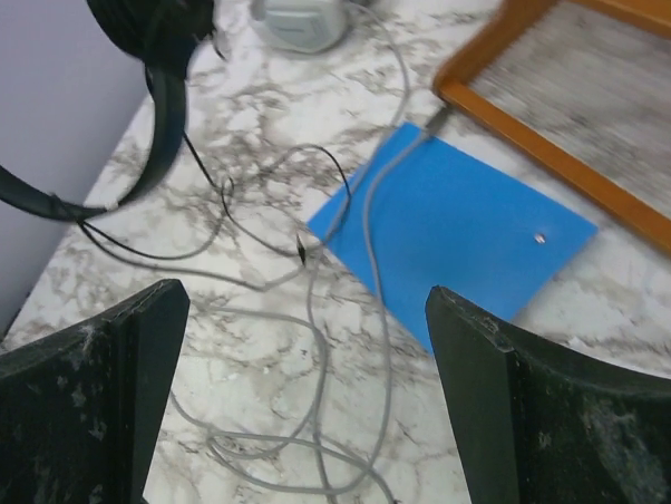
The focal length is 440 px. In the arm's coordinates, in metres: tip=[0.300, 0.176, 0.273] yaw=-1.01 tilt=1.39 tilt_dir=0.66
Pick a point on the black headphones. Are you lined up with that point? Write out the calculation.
Black headphones: pixel (154, 12)
Where the gripper would land if it went straight down: (458, 398)
Gap right in the image ≈ -0.065 m
Gap up in the image ≈ 0.150 m
Image right, in the arm's axes = (cos(yaw), sin(yaw)) = (cos(-1.01), sin(-1.01)) = (0.532, -0.847)
Image up, in the arm's axes = (-sin(yaw), cos(yaw)) = (0.847, 0.532)
Move = gap right × image right + gap up × image up = -0.065 × (0.532, -0.847) + 0.150 × (0.847, 0.532) = (0.092, 0.135) m
New position = tip + move = (0.300, 0.176) + (0.092, 0.135) = (0.392, 0.311) m
Length of the move = √(0.092² + 0.135²) = 0.163 m
Lined up (within 0.02 m)? 0.163 ≥ 0.02, so no
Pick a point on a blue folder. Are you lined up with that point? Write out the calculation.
Blue folder: pixel (459, 225)
Where the gripper would land if it went straight down: (458, 398)
Gap right in the image ≈ 0.028 m
Gap up in the image ≈ 0.141 m
Image right, in the arm's axes = (cos(yaw), sin(yaw)) = (cos(-1.01), sin(-1.01)) = (0.532, -0.847)
Image up, in the arm's axes = (-sin(yaw), cos(yaw)) = (0.847, 0.532)
Move = gap right × image right + gap up × image up = 0.028 × (0.532, -0.847) + 0.141 × (0.847, 0.532) = (0.134, 0.051) m
New position = tip + move = (0.300, 0.176) + (0.134, 0.051) = (0.434, 0.227) m
Length of the move = √(0.134² + 0.051²) = 0.143 m
Lined up (within 0.02 m)? 0.143 ≥ 0.02, so no
